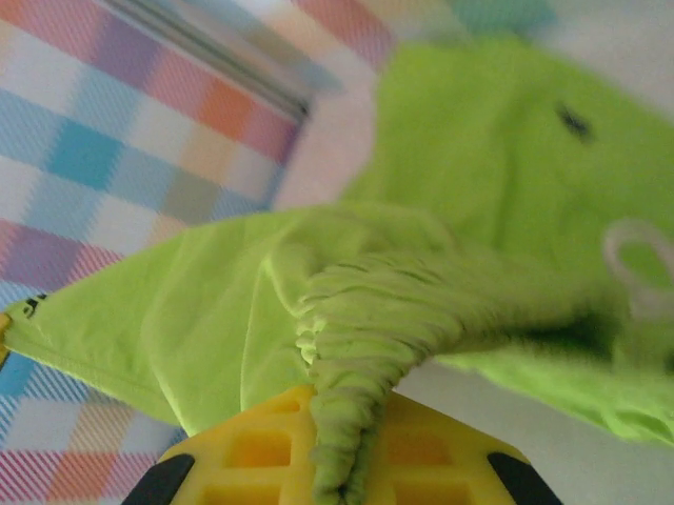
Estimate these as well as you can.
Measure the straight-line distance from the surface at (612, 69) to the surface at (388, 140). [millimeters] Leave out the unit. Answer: 216
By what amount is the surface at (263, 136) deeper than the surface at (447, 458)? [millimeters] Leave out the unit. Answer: 736
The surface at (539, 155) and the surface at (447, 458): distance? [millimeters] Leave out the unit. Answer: 338
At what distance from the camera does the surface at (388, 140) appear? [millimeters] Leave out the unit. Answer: 472
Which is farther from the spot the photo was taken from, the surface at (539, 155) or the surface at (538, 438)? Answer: surface at (539, 155)
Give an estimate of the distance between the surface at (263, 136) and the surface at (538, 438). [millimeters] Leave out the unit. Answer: 682
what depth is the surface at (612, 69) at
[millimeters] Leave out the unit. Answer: 332
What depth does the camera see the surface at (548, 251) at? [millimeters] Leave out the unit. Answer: 304
